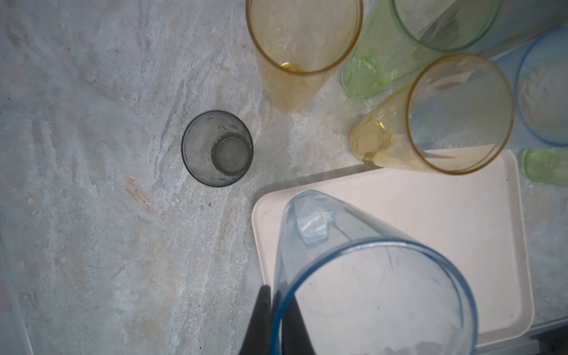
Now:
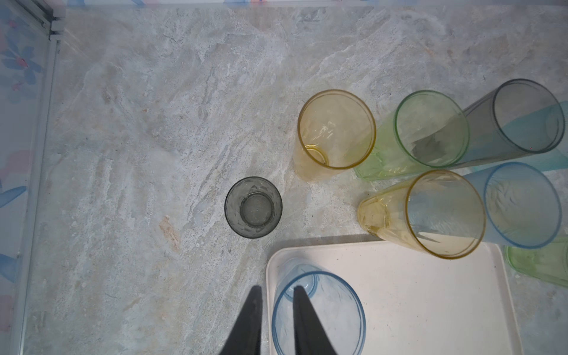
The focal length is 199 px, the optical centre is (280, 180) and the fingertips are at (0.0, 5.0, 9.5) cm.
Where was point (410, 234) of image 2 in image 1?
[414, 153]
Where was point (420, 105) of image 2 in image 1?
out of view
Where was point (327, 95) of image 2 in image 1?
out of view
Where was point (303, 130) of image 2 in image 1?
[261, 37]
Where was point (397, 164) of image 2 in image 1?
[394, 65]
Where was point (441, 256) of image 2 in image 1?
[452, 173]
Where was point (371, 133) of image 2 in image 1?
[356, 13]
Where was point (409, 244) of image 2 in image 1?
[413, 166]
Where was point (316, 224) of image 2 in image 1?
[302, 161]
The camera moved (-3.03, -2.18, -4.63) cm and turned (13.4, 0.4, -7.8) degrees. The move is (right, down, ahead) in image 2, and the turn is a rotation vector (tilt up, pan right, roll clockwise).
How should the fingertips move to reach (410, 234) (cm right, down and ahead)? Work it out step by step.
Same point in image 1: (414, 153)
Lens distortion: small, but non-square pixels can throw off triangulation
Depth by eye ≈ 19.1 cm
Right of the camera ≈ 12.6 cm
Down from the camera ≈ 4.9 cm
From the fingertips = (right, down, depth) − fingertips = (12.6, 4.9, 19.1) − (0.0, 5.0, 9.5) = (12.6, -0.1, 9.6) cm
Would closing now pinch that exact spot? no
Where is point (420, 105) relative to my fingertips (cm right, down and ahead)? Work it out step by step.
Same point in image 1: out of view, so can't triangulate
Depth by eye ≈ 23.0 cm
Right of the camera ≈ 16.3 cm
Down from the camera ≈ -8.1 cm
From the fingertips = (right, down, depth) − fingertips = (16.3, -8.1, 23.0) − (0.0, 5.0, 9.5) = (16.3, -13.1, 13.5) cm
Would closing now pinch that exact spot? no
